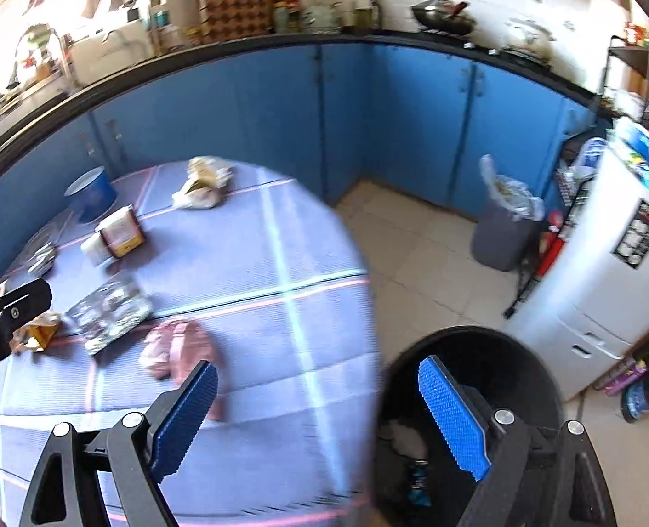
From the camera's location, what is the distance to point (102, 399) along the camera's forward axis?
0.141 m

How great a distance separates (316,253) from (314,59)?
85.4 centimetres

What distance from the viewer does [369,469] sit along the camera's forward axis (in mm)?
127

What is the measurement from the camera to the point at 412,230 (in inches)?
46.89

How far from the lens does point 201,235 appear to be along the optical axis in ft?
0.848

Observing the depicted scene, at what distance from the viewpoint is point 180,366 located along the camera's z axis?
14.3 centimetres

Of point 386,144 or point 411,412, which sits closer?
point 411,412

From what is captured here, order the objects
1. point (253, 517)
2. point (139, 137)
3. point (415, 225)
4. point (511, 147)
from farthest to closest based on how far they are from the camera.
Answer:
point (415, 225)
point (511, 147)
point (139, 137)
point (253, 517)

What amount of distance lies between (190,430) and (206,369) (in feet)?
0.094

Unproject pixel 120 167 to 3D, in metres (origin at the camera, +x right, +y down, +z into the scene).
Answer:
(-0.415, -0.208, 0.446)

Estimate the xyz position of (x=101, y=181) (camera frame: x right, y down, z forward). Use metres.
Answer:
(-0.310, -0.123, 0.293)

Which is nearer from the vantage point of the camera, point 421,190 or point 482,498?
point 482,498

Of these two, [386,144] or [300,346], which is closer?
[300,346]

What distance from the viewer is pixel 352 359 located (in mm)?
170

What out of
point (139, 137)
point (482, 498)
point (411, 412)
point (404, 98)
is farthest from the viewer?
point (404, 98)

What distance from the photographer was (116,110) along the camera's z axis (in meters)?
0.380

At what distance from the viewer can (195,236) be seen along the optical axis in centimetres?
25.8

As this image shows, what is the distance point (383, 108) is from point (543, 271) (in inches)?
36.48

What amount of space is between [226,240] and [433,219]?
46.24 inches

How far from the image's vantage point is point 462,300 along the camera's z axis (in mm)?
930

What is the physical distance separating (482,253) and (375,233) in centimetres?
46.2

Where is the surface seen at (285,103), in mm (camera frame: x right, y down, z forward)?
(-117, -496, 768)

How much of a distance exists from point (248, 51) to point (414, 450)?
0.937m
